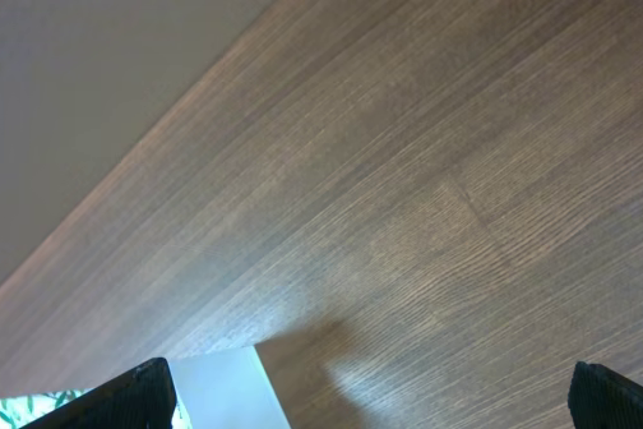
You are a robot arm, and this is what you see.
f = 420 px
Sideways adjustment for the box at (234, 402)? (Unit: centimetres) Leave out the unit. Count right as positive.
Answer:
-12.2
